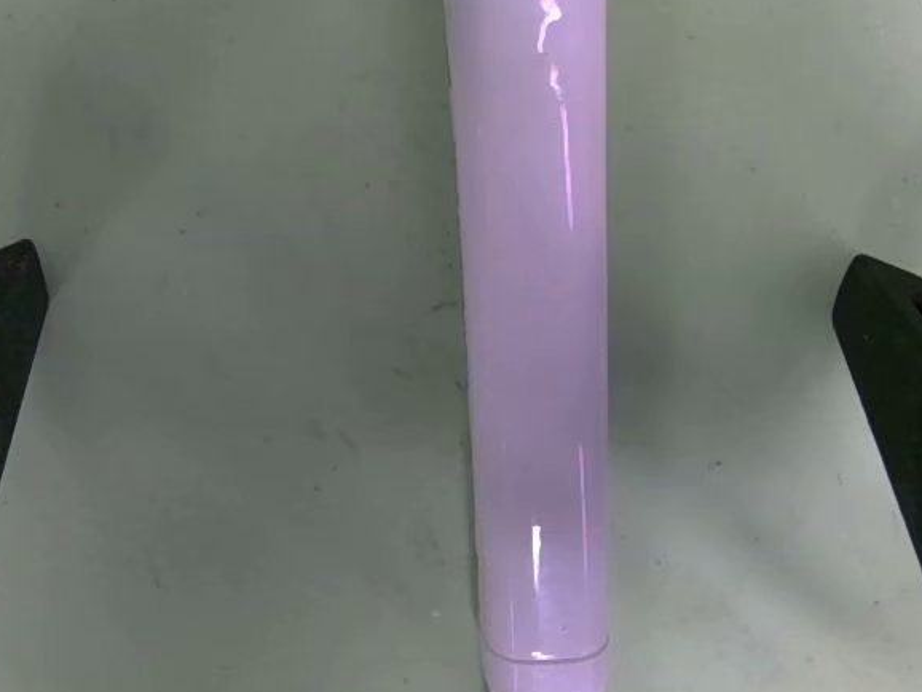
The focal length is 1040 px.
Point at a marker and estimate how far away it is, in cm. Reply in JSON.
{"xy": [527, 318], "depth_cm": 10.3}
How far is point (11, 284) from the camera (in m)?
0.103
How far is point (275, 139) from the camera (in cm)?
10.5
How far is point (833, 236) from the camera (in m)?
0.110
